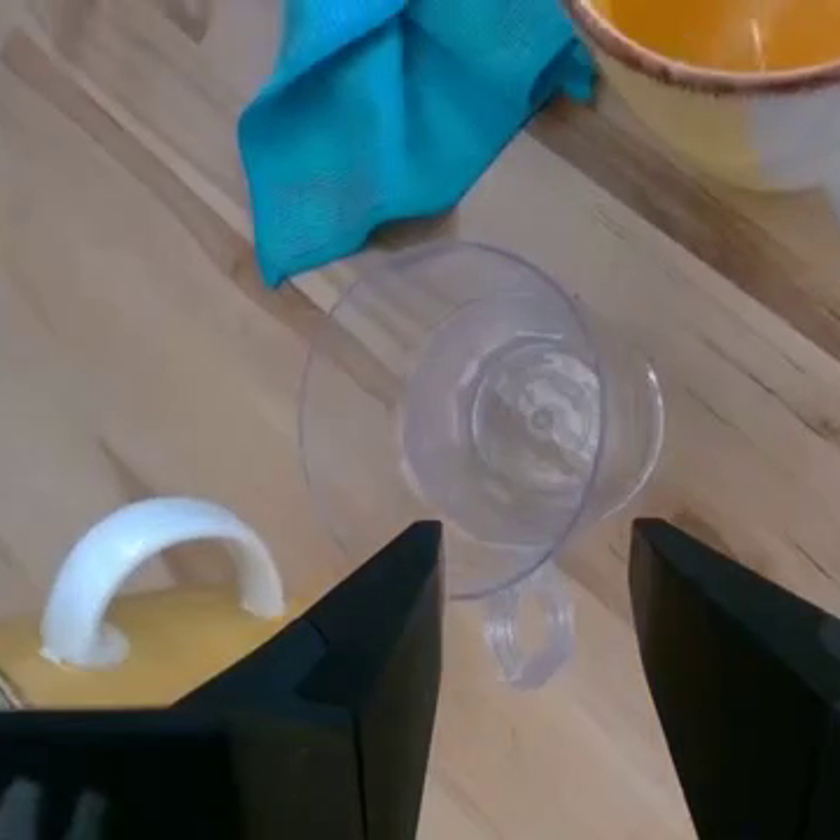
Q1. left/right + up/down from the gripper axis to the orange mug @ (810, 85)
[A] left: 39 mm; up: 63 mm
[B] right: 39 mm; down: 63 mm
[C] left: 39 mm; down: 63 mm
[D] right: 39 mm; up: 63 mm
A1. [D]

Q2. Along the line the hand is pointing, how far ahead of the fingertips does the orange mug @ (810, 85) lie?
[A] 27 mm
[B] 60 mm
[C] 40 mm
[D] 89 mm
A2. [A]

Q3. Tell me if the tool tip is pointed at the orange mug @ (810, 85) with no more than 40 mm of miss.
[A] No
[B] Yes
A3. [A]

